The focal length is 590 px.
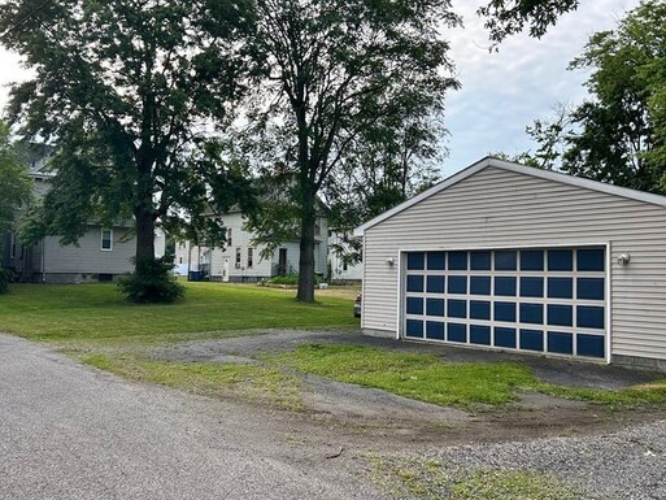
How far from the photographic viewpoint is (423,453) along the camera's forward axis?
534cm

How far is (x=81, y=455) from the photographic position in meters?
4.96

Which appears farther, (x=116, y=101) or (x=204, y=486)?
(x=116, y=101)

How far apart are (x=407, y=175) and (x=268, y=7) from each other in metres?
9.58

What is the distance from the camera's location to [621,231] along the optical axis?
35.8ft

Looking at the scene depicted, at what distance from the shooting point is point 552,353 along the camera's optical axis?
11819 millimetres

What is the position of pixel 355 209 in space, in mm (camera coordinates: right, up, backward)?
(976, 1800, -26532)

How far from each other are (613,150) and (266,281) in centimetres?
2279

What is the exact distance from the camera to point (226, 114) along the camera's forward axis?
2578 centimetres

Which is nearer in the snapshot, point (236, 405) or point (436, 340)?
point (236, 405)

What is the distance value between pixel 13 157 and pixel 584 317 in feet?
79.7

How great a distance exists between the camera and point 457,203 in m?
13.5

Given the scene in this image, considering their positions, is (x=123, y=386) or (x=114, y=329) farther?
(x=114, y=329)

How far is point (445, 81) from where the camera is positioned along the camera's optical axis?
27.2 metres

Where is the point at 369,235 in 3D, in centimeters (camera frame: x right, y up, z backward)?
(94, 37, -1552)

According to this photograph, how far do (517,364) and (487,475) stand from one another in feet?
20.7

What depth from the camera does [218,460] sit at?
4953 mm

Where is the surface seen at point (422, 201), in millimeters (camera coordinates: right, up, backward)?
(2133, 1148, -14243)

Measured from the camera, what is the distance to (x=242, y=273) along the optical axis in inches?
1735

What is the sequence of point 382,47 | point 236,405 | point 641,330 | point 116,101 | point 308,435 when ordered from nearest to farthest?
point 308,435
point 236,405
point 641,330
point 116,101
point 382,47

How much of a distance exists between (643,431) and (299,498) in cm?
414

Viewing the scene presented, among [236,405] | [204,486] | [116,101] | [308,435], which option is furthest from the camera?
[116,101]

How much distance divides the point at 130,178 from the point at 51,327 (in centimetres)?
821
